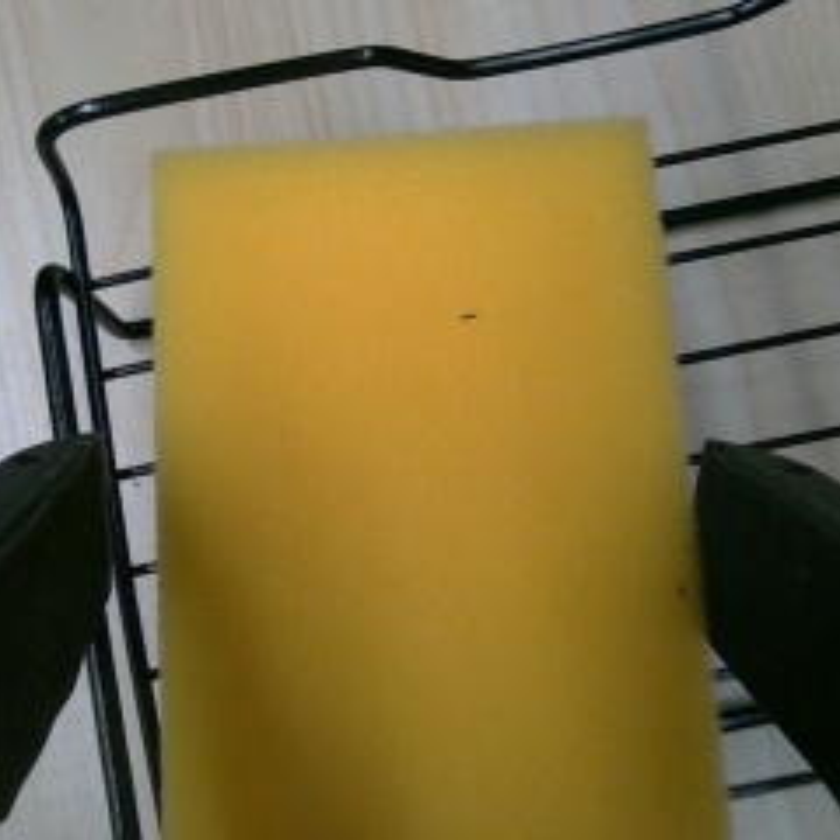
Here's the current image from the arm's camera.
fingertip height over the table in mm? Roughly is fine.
54
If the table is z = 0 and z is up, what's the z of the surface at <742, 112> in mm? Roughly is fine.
0
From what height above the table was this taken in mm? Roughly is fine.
167
